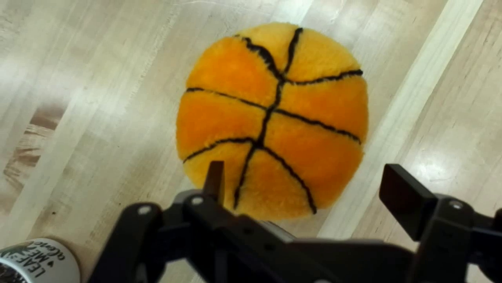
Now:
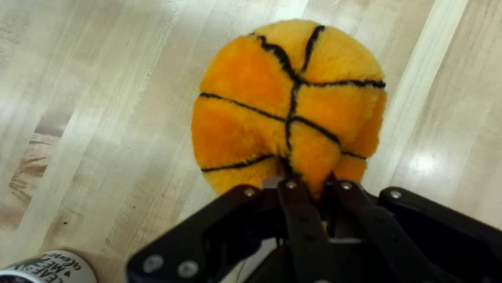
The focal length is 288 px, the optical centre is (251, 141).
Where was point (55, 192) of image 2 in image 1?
[46, 182]
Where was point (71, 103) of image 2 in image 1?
[66, 97]
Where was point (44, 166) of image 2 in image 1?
[37, 157]
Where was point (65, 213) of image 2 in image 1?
[54, 203]
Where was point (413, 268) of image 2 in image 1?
on the gripper
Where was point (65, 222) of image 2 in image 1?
[53, 212]
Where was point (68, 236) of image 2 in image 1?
[55, 225]
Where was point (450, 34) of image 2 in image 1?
[449, 59]
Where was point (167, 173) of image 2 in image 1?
[153, 174]
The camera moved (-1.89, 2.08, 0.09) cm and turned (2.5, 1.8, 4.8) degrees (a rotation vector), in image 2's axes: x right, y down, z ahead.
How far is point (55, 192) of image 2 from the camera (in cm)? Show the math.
In image 1: (46, 182)
Lens distortion: small
With the camera's turn undone = (46, 182) rotated by (-2.5, -1.8, -4.8) degrees = (35, 214)
Parallax in y = 214 - 192 = 22 px
Pixels from centre = 214 - 141 = 73 px
Depth = (focal length * move down - pixels from centre * move ahead) / parallax = (288 * 2.08 - 73 * 0.09) / 22 = (599.04 - 6.57) / 22 = 592.47 / 22 = 26.9 cm
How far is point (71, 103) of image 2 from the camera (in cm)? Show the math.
In image 1: (66, 97)
Lens distortion: small
With the camera's turn undone = (66, 97) rotated by (-2.5, -1.8, -4.8) degrees = (51, 125)
Parallax in y = 125 - 103 = 22 px
Pixels from centre = 125 - 141 = -16 px
Depth = (focal length * move down - pixels from centre * move ahead) / parallax = (288 * 2.08 - (-16) * 0.09) / 22 = (599.04 - (-1.44)) / 22 = 600.48 / 22 = 27.3 cm
